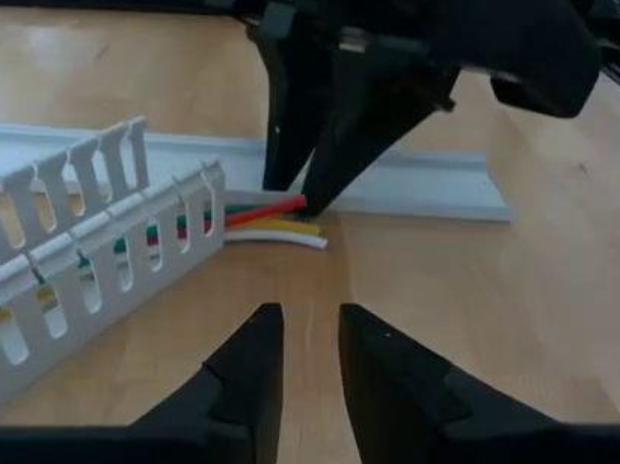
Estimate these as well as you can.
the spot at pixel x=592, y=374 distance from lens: 185mm
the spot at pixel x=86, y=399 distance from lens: 153mm
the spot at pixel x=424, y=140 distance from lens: 317mm
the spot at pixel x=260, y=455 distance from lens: 63mm
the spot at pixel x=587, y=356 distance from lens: 192mm
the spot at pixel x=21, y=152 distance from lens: 262mm
